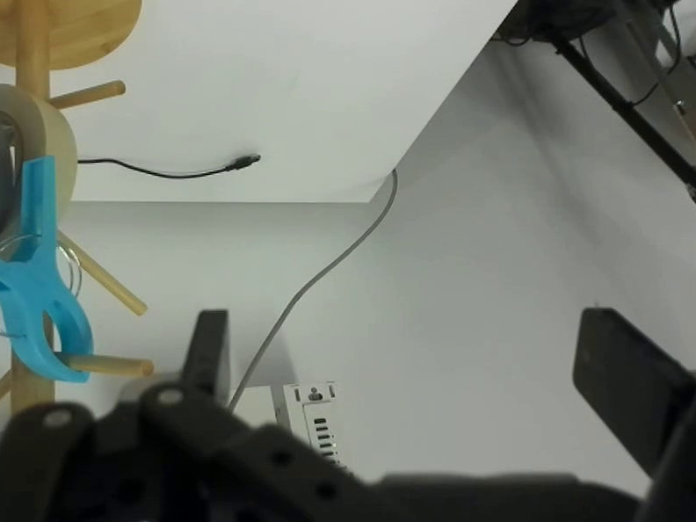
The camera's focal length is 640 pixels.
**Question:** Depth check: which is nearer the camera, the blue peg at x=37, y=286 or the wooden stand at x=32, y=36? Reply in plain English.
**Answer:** Weighing the blue peg at x=37, y=286 against the wooden stand at x=32, y=36 for camera distance, the nearer is the blue peg.

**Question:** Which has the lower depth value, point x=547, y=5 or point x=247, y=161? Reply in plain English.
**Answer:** Of point x=547, y=5 and point x=247, y=161, the one in front from the camera's view is point x=247, y=161.

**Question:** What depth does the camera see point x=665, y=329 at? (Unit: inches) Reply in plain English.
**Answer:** The z-distance from the camera to point x=665, y=329 is 43.5 inches.

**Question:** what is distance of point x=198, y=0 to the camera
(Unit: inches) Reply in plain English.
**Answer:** The camera is separated from point x=198, y=0 by 20.7 inches.

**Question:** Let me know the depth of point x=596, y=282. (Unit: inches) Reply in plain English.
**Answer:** In this image, the depth of point x=596, y=282 is roughly 43.2 inches.

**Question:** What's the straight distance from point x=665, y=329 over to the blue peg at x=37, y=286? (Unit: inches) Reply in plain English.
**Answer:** The vector from point x=665, y=329 to the blue peg at x=37, y=286 has a length of 40.8 inches.

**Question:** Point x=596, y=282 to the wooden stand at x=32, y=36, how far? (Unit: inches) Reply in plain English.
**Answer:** The actual distance between point x=596, y=282 and the wooden stand at x=32, y=36 is close to 36.5 inches.

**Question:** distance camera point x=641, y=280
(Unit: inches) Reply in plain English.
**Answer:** From the viewpoint of this photo, point x=641, y=280 is 44.9 inches away.

